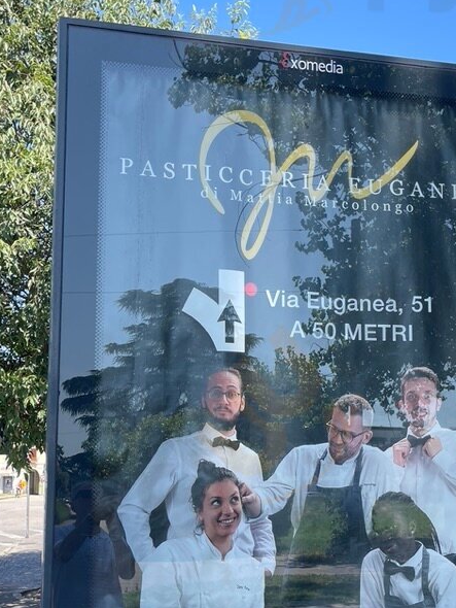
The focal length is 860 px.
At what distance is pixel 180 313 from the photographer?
251cm

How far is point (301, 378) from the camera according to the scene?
101 inches

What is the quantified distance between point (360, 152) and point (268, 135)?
12.0 inches

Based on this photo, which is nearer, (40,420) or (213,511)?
(213,511)

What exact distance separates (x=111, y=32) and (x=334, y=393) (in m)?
1.25

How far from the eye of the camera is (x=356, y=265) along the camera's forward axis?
8.79 ft

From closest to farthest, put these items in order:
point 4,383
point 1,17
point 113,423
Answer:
point 113,423
point 4,383
point 1,17

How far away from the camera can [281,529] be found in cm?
245

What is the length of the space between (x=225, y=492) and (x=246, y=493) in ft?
0.20

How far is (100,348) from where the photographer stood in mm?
2442

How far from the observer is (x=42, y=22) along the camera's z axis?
10.1 m

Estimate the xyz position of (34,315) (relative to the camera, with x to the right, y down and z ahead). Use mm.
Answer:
(-1903, 128, 8685)

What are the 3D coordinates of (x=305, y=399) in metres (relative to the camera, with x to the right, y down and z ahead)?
(0.23, 0.28, 2.54)

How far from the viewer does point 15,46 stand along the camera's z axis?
32.9 ft

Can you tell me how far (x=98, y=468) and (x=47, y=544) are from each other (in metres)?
0.24

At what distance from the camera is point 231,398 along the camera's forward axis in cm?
250

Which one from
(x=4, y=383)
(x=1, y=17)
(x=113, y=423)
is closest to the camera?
(x=113, y=423)

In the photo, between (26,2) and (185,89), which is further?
(26,2)

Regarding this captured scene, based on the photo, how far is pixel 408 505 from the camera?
8.38 feet

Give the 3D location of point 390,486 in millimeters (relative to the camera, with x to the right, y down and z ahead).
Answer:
(493, 554, 2550)

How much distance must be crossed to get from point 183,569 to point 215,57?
152 cm

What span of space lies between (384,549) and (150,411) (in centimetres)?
82
